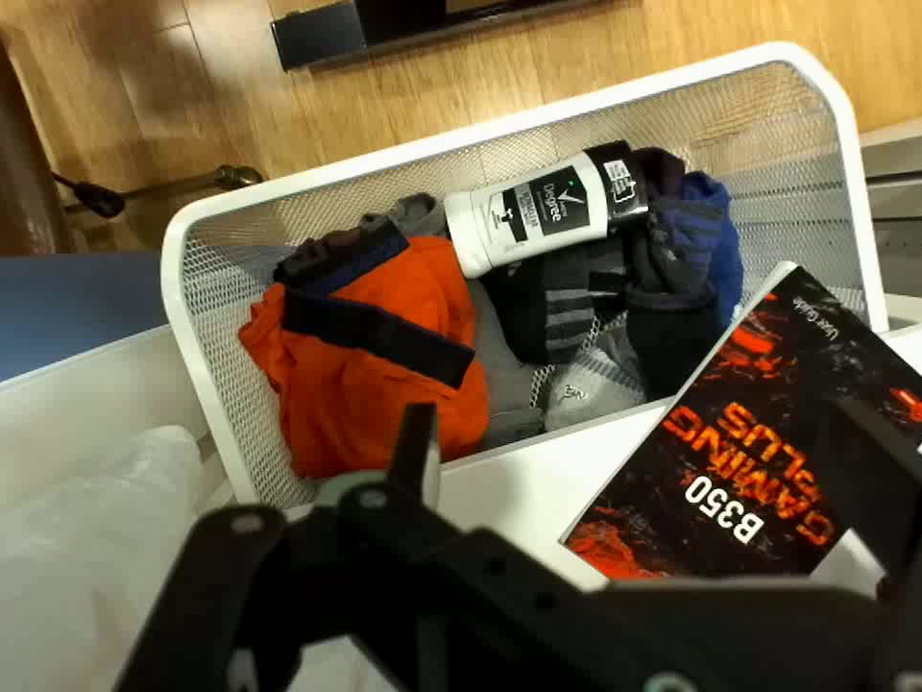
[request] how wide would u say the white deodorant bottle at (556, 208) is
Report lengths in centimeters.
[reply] Around 6.0 cm, I'd say.
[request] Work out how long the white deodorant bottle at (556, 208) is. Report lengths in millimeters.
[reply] About 145 mm, I think.
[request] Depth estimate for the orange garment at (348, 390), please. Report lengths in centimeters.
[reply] 48.1 cm or so.
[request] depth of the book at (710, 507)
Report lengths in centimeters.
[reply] Looks like 41.8 cm.
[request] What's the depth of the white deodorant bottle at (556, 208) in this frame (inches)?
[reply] It's roughly 20.1 in from the lens.
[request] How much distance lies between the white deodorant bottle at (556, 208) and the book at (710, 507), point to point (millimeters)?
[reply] Straight line: 233 mm.
